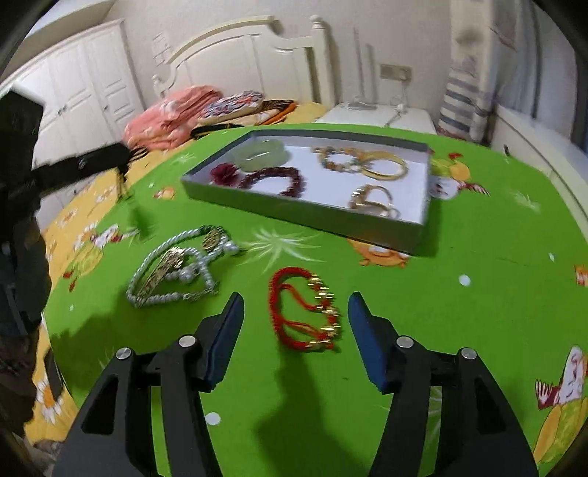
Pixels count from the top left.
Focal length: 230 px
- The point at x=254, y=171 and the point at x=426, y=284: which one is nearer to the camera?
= point at x=426, y=284
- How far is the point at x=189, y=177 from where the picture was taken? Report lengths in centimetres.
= 28.4
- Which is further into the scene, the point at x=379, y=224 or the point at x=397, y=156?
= point at x=397, y=156
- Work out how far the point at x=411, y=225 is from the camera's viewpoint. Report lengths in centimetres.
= 15.0
